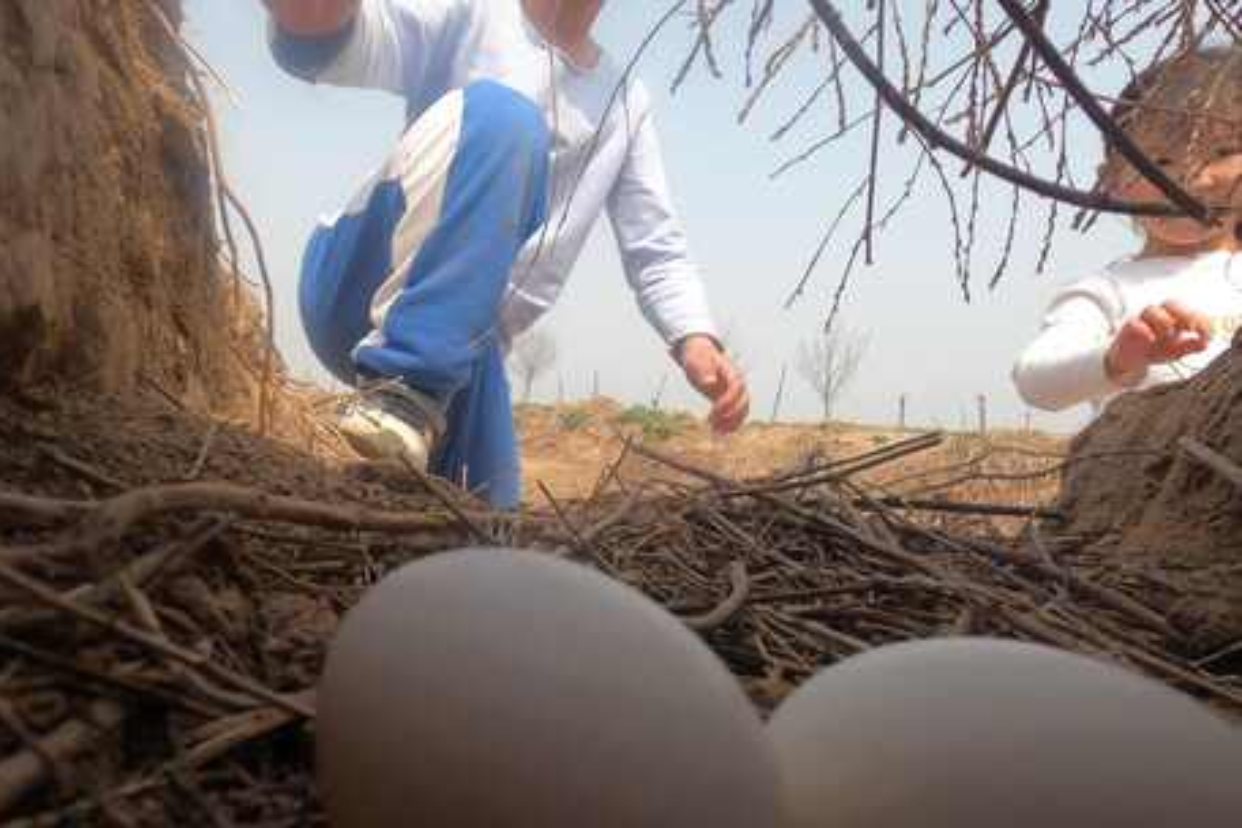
Q: will need to grip the gray sneaker, how wide is it
A: 0.10 meters, roughly.
Q: From the camera, how far is the gray sneaker?
A: Roughly 1.54 meters from the viewpoint.
